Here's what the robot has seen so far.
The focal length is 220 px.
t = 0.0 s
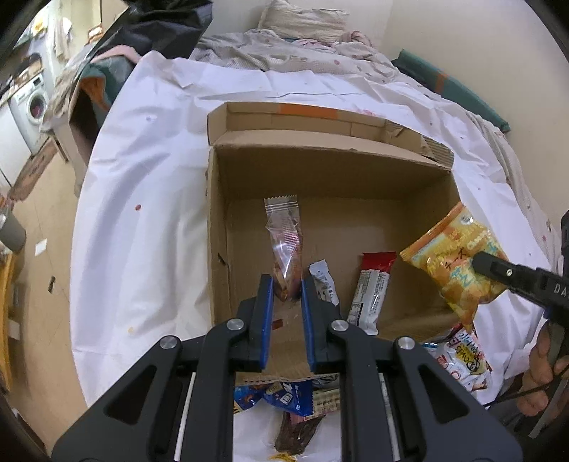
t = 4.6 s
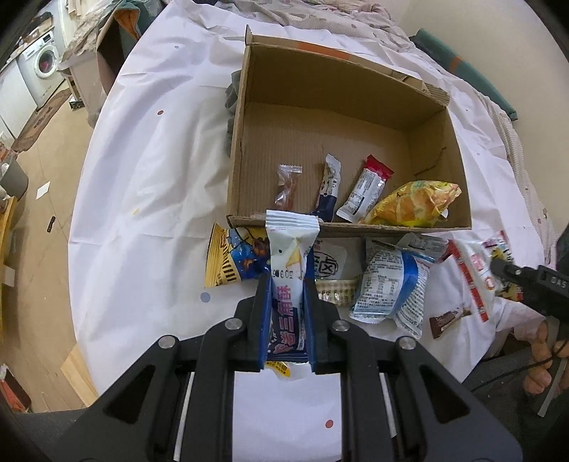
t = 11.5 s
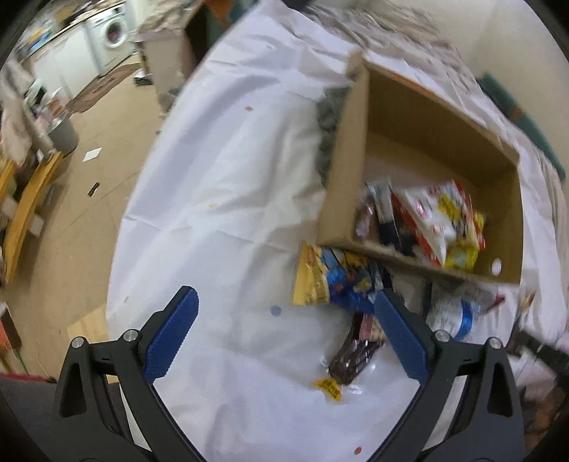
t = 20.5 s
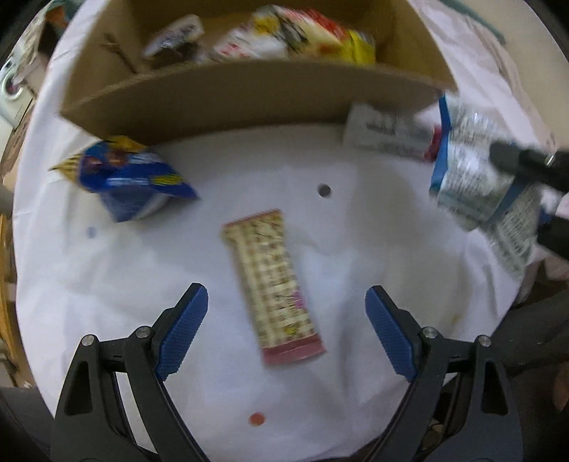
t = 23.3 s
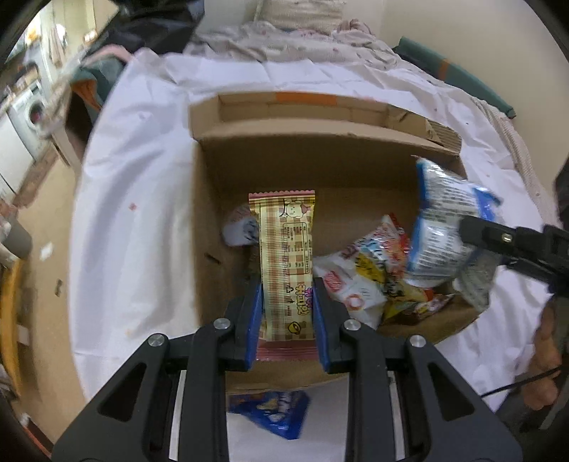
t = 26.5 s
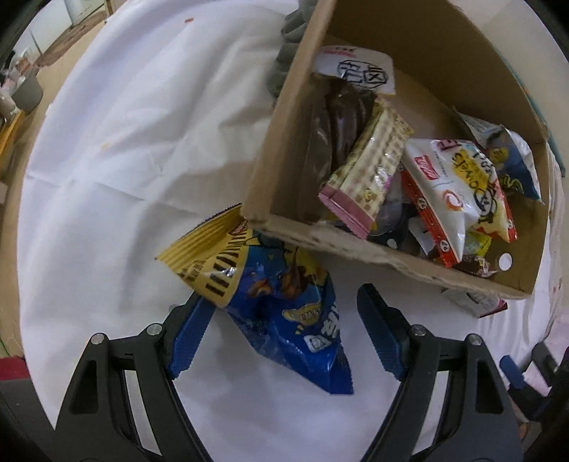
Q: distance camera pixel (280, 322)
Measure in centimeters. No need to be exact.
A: 8
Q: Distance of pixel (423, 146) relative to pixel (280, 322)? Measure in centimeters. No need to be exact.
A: 14
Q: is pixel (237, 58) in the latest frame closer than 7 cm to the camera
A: No.
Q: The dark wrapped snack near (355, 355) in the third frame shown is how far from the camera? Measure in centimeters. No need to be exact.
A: 17
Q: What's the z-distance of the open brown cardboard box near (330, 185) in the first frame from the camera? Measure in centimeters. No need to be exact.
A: 25
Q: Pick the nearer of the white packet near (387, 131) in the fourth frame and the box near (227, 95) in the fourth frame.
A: box
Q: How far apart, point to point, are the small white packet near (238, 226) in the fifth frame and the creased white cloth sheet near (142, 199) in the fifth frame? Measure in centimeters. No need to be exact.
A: 17
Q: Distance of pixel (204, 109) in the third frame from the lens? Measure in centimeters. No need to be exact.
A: 26
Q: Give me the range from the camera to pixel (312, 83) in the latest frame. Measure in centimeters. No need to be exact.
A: 14
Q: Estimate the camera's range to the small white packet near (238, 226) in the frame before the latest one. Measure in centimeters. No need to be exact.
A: 22
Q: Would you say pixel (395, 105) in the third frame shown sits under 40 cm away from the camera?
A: Yes.
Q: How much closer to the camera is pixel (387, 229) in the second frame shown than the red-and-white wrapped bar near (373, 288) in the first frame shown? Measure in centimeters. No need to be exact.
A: 5
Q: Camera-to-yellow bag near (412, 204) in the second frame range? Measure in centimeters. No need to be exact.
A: 19
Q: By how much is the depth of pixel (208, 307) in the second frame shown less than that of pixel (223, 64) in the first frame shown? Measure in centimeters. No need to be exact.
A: 41
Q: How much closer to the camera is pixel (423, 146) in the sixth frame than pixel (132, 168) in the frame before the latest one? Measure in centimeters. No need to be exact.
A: 14
